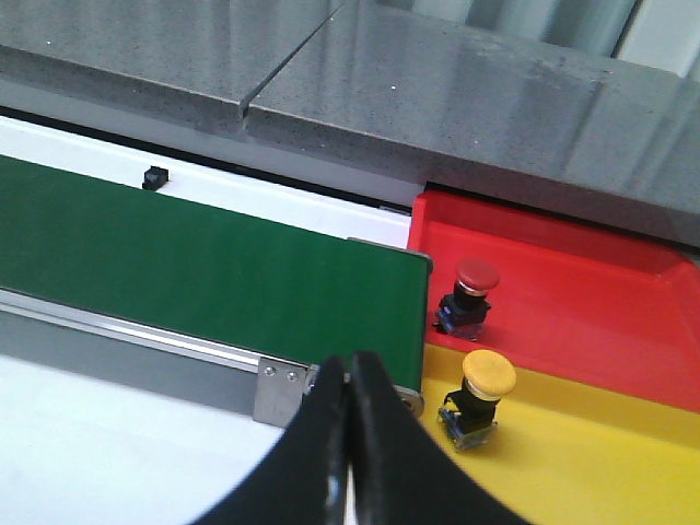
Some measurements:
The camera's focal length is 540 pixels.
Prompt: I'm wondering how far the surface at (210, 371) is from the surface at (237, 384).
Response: around 2.5cm

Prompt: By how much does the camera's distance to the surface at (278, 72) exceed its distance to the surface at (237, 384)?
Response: around 27.0cm

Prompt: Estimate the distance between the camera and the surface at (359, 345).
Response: around 38.4cm

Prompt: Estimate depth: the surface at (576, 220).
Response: around 62.6cm

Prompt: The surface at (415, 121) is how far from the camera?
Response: around 64.4cm

